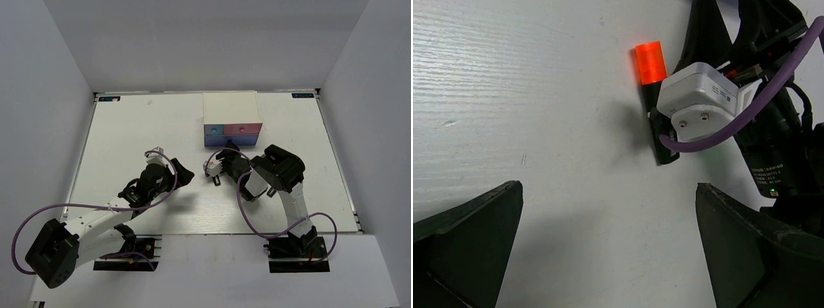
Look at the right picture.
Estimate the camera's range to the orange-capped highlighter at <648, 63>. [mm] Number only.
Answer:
258
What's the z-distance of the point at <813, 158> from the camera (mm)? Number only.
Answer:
242
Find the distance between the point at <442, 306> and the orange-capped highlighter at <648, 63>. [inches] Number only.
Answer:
8.7
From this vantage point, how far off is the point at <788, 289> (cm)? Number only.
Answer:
6.8
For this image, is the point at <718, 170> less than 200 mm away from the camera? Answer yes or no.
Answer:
no
